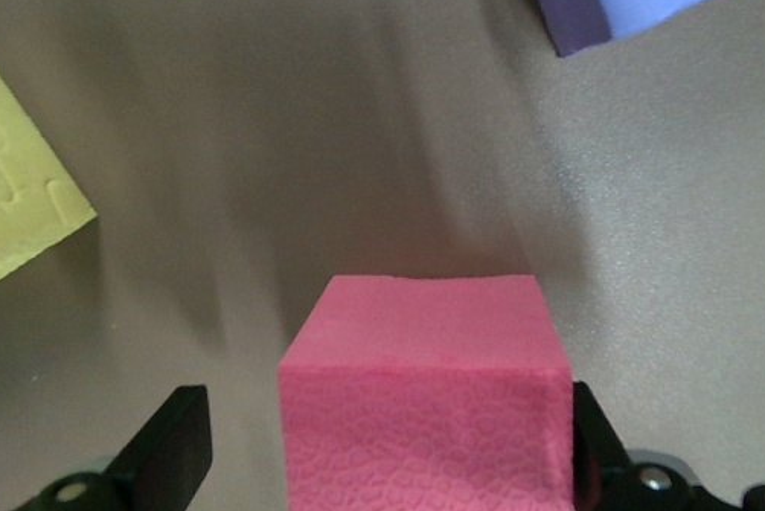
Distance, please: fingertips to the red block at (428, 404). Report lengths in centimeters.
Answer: 4.9
